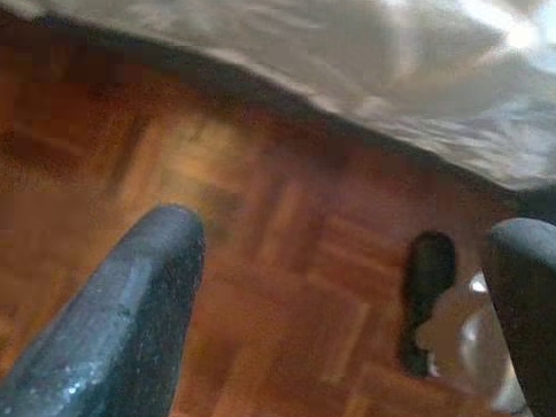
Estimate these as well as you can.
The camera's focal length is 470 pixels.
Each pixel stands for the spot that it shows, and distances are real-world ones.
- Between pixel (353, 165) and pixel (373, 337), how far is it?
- approximately 0.262 m
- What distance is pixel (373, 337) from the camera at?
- approximately 0.692 m
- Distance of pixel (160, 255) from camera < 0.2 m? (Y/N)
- Y
